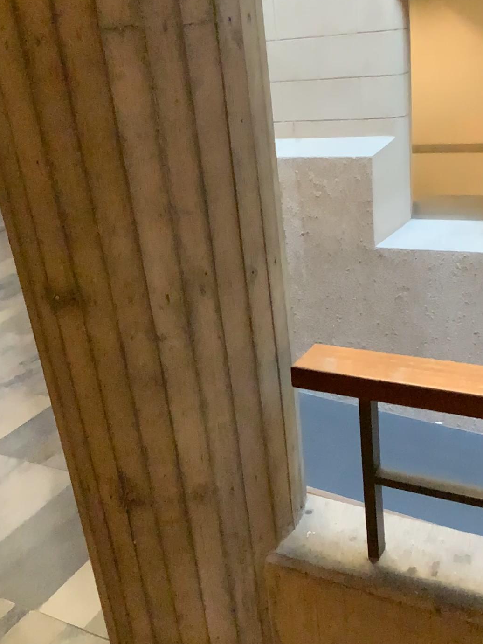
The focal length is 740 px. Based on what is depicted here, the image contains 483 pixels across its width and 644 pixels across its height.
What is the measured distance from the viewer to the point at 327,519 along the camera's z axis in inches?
66.0

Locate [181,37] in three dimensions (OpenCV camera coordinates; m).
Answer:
(-0.09, -0.45, 1.18)

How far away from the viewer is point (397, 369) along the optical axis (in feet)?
4.43

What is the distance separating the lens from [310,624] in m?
1.61

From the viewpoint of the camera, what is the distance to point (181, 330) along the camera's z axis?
1339 millimetres

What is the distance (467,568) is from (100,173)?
3.40 ft

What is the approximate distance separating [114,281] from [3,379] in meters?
2.61

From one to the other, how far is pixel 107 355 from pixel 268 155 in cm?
48

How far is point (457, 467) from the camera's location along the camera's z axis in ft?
4.62

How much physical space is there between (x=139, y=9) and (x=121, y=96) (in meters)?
0.13

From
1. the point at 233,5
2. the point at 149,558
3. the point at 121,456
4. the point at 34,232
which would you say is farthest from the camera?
the point at 149,558

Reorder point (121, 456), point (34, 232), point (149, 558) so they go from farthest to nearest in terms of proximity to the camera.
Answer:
1. point (149, 558)
2. point (121, 456)
3. point (34, 232)

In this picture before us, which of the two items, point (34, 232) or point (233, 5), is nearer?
point (233, 5)

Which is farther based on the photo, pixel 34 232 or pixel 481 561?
pixel 481 561

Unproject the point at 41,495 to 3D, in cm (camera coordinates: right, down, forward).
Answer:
(-73, 63, 273)

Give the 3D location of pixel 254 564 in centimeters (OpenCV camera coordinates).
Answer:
(3, 53, 160)

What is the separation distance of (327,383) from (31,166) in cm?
65

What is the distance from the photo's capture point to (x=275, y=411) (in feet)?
4.97

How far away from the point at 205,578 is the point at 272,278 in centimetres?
65

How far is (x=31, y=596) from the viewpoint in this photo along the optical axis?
2.23 meters

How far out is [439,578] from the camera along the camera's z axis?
1.47 m

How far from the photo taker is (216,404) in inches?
55.7

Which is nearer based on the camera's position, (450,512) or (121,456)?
(121,456)
